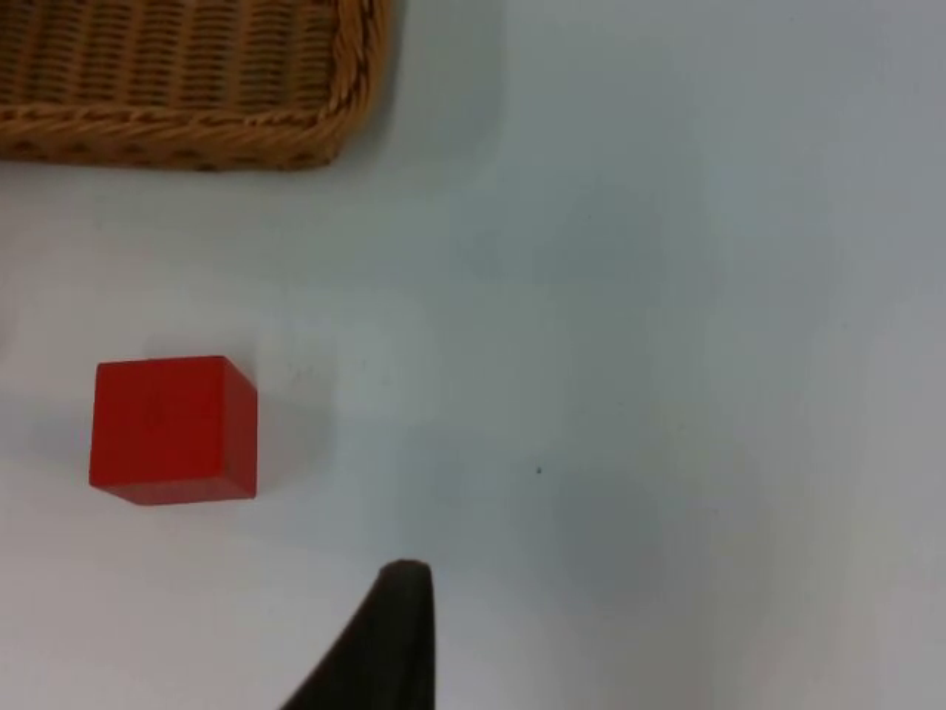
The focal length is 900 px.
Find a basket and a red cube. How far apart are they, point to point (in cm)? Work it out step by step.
Basket: pixel (194, 82), depth ≈ 43.9 cm
Red cube: pixel (172, 429), depth ≈ 34.0 cm
Difference in the image plane ≈ 16.4 cm
Depth difference = 43.9 - 34.0 = 9.9 cm
Distance = sqrt(difference in the image plane^2 + depth difference^2) = sqrt(16.4^2 + 9.9^2) = 19.2 cm
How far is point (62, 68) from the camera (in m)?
0.445
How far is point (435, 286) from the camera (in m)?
0.411
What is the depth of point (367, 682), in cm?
8.4
